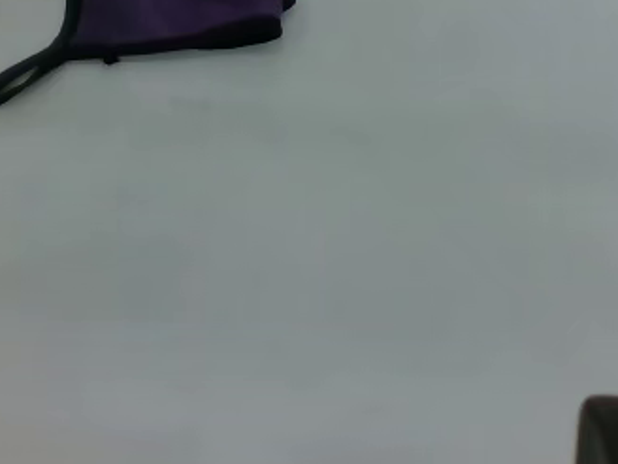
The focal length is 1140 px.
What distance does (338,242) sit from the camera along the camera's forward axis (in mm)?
518

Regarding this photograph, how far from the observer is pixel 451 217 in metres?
0.53

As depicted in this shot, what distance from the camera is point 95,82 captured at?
55.3cm

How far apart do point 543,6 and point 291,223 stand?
0.18 metres

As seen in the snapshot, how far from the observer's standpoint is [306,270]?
0.51 metres

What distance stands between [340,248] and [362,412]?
7.6 cm

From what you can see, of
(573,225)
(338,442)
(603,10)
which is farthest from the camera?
(603,10)

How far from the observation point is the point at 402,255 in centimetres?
51.6

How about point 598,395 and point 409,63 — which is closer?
point 598,395

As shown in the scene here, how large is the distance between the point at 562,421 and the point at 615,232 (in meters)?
0.10

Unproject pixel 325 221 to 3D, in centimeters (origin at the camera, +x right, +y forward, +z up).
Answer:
(0.7, 52.3, 0.5)

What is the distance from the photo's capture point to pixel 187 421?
477 millimetres

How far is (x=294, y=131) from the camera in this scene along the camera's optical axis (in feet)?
1.79

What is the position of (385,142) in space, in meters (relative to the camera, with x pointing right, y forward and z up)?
(0.036, 0.544, 0.043)

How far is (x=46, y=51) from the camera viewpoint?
0.56 metres

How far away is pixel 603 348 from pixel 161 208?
0.20 metres

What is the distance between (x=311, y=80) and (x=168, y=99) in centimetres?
7.1

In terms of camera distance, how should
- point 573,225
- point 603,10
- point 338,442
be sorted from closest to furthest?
point 338,442, point 573,225, point 603,10

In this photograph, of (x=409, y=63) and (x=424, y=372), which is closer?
(x=424, y=372)

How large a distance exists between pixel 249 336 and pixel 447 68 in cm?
17.2

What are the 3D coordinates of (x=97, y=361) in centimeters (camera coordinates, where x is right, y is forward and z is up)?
(-9.0, 48.7, -5.5)

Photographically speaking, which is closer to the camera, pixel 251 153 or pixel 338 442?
pixel 338 442

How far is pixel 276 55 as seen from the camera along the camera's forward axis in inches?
22.23
